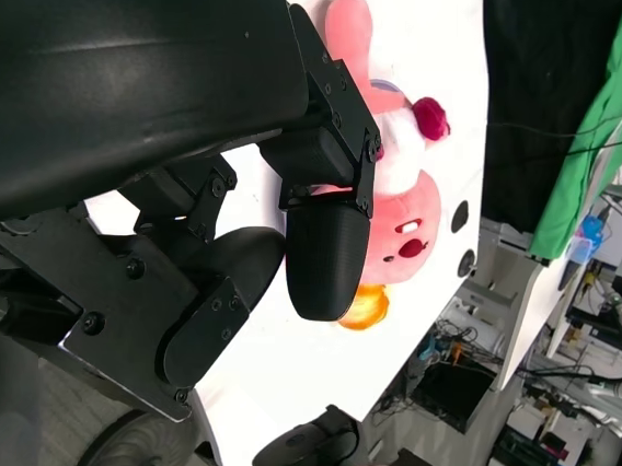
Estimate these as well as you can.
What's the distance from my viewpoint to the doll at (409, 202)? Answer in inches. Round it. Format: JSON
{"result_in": 14}
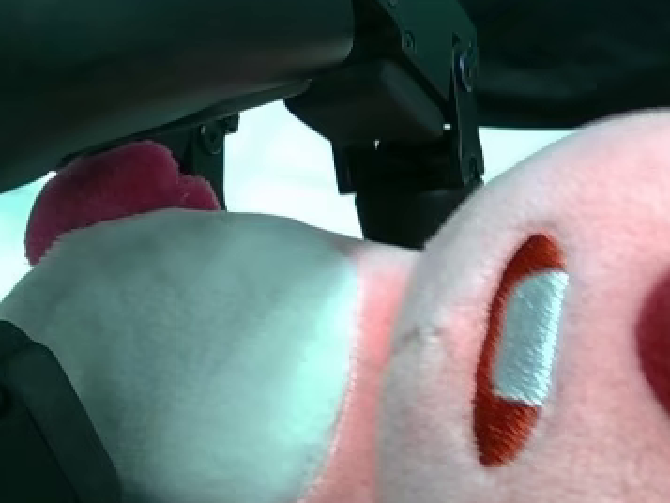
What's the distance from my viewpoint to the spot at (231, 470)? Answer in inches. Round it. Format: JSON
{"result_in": 3}
